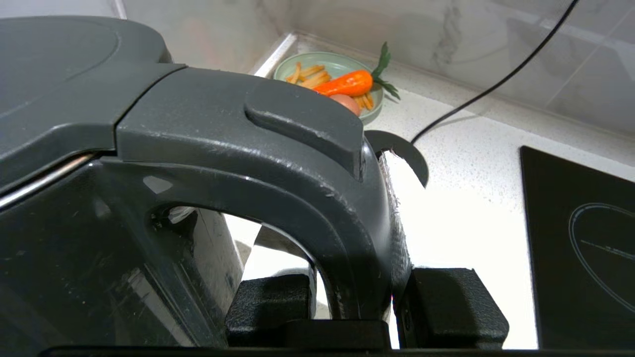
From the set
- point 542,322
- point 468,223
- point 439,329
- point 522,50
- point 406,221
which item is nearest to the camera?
point 439,329

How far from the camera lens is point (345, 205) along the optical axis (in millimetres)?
70

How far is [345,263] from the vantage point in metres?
0.08

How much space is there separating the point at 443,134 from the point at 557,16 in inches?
9.17

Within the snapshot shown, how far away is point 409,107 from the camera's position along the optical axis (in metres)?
0.60

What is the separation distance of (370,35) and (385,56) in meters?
0.07

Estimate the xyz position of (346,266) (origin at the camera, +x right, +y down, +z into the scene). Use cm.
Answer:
(0.7, 2.0, 7.9)

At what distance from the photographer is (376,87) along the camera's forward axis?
0.58 m

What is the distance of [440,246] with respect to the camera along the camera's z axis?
0.08m

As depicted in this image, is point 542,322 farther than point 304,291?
Yes

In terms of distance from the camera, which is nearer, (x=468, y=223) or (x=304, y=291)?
(x=304, y=291)

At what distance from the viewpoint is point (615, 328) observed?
393mm

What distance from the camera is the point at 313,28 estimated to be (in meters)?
0.61

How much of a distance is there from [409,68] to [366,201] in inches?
23.59

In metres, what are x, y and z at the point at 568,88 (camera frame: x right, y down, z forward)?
(0.433, -0.164, 0.551)

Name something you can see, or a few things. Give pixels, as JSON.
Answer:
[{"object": "electric kettle", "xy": [148, 163]}]

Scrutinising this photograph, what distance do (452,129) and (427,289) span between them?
1.851 ft

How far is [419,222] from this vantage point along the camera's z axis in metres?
0.09
